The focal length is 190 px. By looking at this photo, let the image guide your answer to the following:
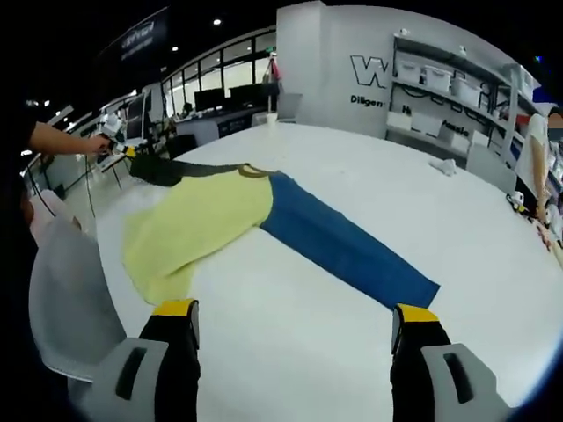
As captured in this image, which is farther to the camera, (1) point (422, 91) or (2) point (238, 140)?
(1) point (422, 91)

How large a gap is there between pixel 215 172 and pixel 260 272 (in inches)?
15.22

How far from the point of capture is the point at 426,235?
0.304 metres

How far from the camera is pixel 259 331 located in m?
0.189

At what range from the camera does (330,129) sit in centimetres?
97.2

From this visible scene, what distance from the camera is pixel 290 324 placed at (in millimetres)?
196

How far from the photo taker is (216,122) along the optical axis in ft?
6.424

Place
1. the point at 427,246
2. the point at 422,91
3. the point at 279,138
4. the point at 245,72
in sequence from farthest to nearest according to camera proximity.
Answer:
the point at 245,72, the point at 422,91, the point at 279,138, the point at 427,246

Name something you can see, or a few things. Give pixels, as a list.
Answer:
- grey chair (66, 308)

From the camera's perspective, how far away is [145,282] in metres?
0.223

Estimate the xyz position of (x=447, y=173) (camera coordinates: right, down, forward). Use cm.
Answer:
(64.3, -19.2, 55.5)

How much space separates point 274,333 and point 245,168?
0.454 m

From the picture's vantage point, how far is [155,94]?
3.758 meters

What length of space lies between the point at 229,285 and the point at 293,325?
10.5 cm

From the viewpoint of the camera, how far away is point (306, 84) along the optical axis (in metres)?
2.090

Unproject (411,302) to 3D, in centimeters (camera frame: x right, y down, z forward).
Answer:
(16.5, 11.5, 20.1)

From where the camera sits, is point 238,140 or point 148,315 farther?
point 238,140

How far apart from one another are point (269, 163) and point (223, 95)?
9.659 feet
